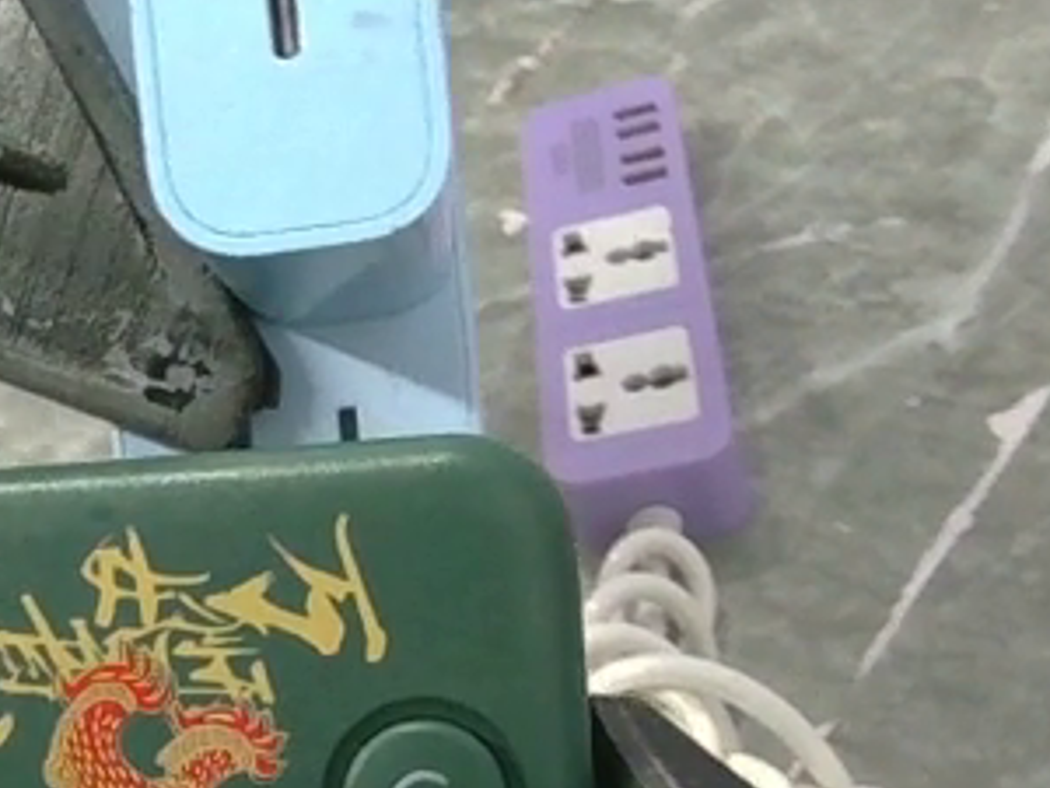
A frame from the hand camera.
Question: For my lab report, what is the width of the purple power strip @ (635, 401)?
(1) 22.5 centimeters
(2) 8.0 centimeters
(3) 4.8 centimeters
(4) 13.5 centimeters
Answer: 3

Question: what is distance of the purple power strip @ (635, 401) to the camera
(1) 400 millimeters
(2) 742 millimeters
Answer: 1

